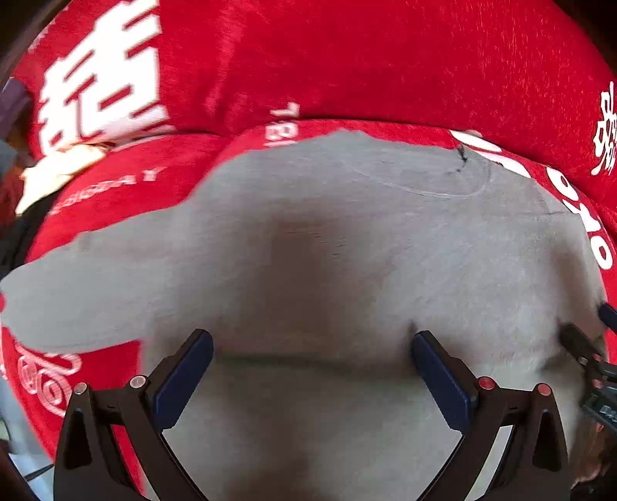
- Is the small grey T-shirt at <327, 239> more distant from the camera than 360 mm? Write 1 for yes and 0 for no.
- 0
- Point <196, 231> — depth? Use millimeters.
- 165 mm, roughly.
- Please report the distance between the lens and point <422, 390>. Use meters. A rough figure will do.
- Roughly 0.10 m.
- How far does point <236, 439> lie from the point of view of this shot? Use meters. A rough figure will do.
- Point <236, 439> sits about 0.10 m away.
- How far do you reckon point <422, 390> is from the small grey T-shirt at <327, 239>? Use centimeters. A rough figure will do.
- I get 10 cm.
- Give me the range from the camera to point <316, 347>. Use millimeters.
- Looks like 116 mm.
